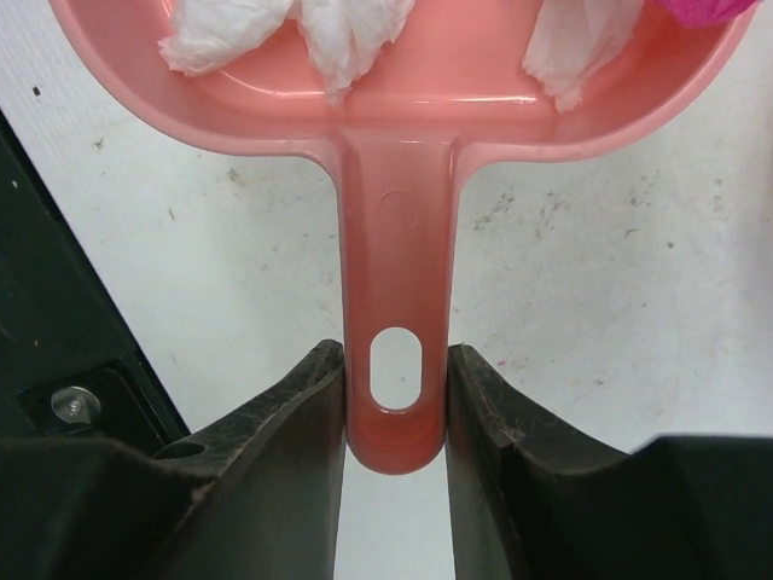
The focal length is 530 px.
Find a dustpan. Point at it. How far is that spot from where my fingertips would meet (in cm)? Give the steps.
Where the fingertips would meet: pixel (394, 353), depth ≈ 14.9 cm
Dustpan: pixel (446, 111), depth ≈ 12.5 cm
Forward = object depth − fingertip depth = 12.5 − 14.9 = -2.4 cm
Right of the fingertips ≈ 1.3 cm
Down from the fingertips ≈ -6.0 cm
Distance = √(forward² + right² + down²) = √((-2.4)² + 1.3² + (-6.0)²) = 6.6 cm
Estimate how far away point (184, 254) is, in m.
0.30
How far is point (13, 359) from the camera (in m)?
0.32
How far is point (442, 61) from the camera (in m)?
0.12
